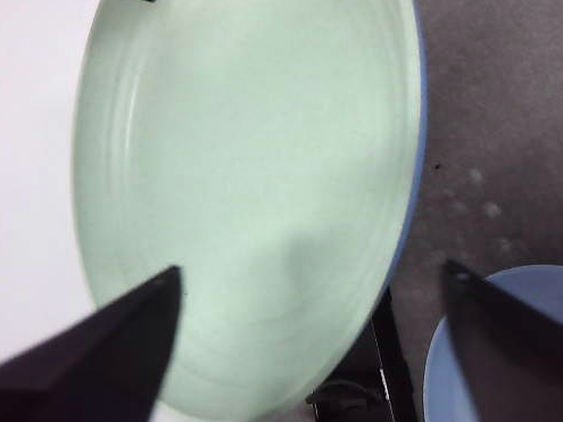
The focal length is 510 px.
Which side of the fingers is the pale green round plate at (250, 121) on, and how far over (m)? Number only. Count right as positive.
-0.022

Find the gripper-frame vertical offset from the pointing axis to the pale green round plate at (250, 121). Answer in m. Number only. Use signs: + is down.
-0.024

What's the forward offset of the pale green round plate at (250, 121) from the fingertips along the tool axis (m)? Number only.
0.070

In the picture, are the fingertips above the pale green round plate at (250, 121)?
no

